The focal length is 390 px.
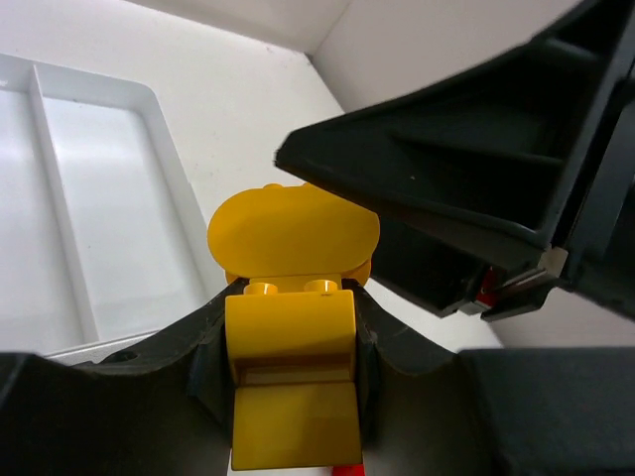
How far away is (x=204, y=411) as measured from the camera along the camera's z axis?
0.083 metres

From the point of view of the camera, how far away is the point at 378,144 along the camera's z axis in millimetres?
120

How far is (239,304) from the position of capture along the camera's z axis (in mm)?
108

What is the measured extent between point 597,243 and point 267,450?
0.112m

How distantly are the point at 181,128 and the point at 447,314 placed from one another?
38.0cm

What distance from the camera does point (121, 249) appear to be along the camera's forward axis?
32.0 cm

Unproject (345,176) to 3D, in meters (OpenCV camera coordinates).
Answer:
(0.008, -0.021, 0.118)

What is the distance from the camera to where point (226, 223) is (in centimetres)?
14.4

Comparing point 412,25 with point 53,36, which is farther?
point 412,25

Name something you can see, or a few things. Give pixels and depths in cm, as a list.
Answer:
- yellow lego [293,398]: 10.4 cm
- yellow brick [290,332]: 10.4 cm

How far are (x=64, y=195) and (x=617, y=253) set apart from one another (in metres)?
0.334

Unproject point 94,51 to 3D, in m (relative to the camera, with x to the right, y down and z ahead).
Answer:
(-0.253, -0.217, 0.433)

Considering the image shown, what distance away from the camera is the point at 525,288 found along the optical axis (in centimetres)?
13.1

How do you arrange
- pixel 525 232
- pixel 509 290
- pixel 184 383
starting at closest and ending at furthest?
pixel 184 383 < pixel 525 232 < pixel 509 290

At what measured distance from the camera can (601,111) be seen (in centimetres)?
10.2

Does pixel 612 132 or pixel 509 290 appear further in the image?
pixel 509 290

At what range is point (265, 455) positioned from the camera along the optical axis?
9.8 cm

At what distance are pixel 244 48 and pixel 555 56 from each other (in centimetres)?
63.0
